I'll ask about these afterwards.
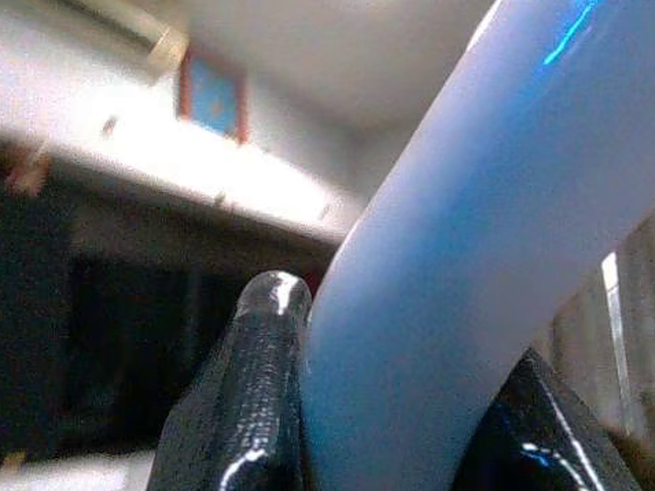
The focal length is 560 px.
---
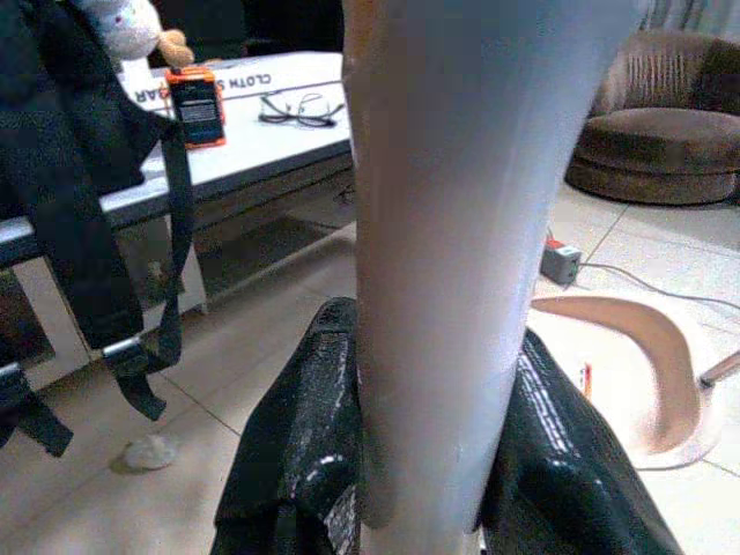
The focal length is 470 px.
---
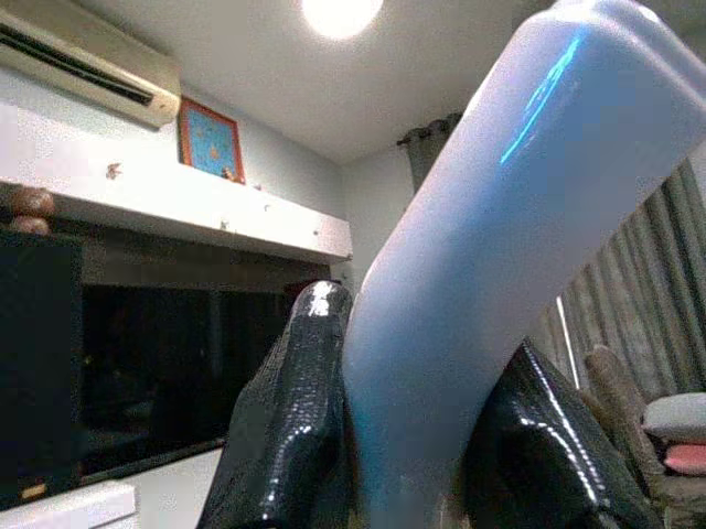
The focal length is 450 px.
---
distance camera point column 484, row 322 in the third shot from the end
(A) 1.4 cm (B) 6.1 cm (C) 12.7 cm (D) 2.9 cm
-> (B) 6.1 cm
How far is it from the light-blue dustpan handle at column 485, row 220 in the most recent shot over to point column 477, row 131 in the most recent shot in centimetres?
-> 1.3 cm.
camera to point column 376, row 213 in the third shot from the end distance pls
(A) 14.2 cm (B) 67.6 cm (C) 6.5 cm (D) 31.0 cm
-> (C) 6.5 cm
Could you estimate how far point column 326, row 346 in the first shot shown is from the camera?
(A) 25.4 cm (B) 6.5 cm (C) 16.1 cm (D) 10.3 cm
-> (B) 6.5 cm
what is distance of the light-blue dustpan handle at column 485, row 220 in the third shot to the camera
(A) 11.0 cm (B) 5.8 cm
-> (B) 5.8 cm
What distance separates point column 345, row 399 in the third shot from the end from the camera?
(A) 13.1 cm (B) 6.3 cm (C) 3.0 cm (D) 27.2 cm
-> (B) 6.3 cm
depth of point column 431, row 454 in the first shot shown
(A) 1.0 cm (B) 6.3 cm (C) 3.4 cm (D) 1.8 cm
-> (B) 6.3 cm
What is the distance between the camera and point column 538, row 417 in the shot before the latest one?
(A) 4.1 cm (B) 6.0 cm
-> (B) 6.0 cm
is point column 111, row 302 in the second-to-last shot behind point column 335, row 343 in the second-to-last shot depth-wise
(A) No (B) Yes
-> (B) Yes
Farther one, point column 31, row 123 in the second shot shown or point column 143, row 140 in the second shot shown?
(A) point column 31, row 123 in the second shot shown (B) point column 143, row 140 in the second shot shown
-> (B) point column 143, row 140 in the second shot shown
